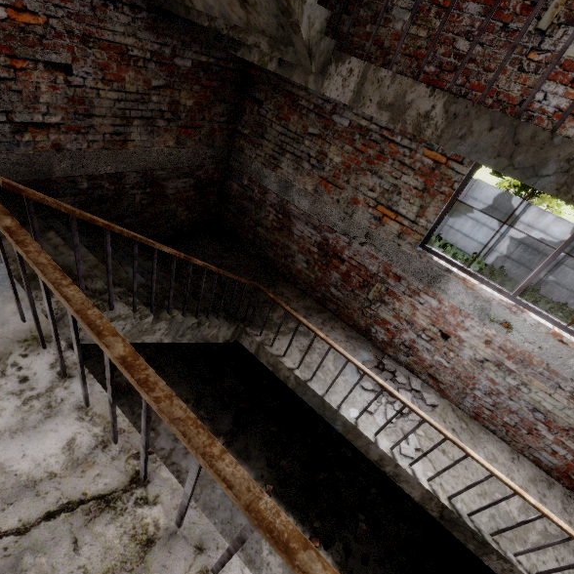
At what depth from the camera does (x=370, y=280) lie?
4.98 m

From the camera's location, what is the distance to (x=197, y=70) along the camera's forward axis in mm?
4397

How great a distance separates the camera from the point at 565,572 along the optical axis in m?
3.46

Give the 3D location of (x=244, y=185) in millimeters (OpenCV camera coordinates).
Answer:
(-799, -1883, 5844)

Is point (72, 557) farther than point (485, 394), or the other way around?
point (485, 394)

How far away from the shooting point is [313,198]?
5.08 meters

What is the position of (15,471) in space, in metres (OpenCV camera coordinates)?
(-1.21, 0.82, 1.34)

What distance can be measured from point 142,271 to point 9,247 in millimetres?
1590

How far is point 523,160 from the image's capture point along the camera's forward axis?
7.23 ft

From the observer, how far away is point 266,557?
13.6 feet

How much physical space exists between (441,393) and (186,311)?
4.07m

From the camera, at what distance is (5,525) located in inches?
47.5

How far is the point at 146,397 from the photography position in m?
0.96

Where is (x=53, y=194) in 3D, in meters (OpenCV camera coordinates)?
(-2.92, -1.15, 3.85)

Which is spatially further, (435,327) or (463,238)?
(463,238)

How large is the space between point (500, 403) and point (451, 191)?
3027 millimetres

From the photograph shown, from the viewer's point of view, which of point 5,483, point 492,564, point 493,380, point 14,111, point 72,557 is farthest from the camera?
point 493,380

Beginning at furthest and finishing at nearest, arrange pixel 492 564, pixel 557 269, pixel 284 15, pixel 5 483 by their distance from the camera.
pixel 557 269 > pixel 492 564 > pixel 284 15 > pixel 5 483

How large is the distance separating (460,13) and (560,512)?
5.98 metres

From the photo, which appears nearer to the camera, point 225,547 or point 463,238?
point 225,547

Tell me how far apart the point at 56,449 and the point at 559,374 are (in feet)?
16.7

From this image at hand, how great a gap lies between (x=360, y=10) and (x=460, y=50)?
1315 millimetres

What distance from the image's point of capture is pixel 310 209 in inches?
204
